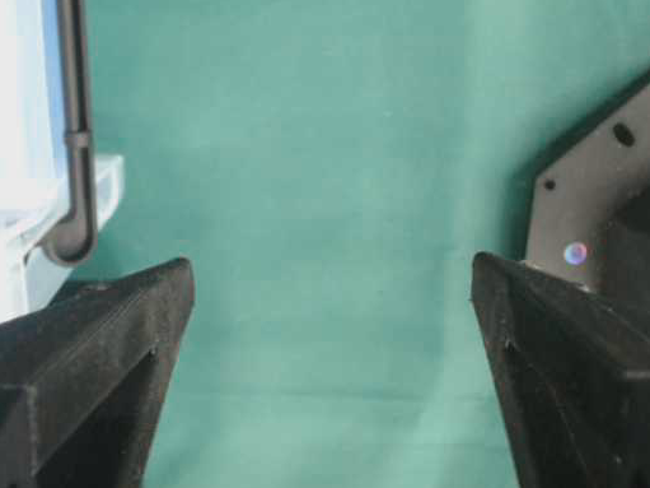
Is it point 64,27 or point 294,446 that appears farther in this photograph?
point 294,446

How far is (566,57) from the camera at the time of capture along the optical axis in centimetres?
38.9

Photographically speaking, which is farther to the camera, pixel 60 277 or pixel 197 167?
pixel 197 167

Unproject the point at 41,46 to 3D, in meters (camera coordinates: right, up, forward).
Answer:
(-0.081, 0.056, 0.238)

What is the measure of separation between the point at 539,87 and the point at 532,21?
3.1 cm

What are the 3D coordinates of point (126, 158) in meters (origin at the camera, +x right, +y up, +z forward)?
(-0.097, 0.042, 0.406)

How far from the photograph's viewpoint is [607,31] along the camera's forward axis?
38.5 cm

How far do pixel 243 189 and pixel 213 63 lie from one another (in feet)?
0.205

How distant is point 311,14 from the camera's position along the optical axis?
385mm

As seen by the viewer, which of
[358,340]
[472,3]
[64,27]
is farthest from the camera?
[358,340]

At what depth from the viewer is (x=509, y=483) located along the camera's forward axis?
46.2cm

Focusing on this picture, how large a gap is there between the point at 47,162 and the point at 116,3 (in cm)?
16.0

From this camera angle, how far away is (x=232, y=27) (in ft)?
1.268

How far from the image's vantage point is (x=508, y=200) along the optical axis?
0.411 meters

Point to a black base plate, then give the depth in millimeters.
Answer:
(648, 189), 386 millimeters

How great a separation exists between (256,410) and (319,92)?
17.5 cm

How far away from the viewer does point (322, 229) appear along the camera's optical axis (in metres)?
0.417

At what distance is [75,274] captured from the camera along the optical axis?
423 mm
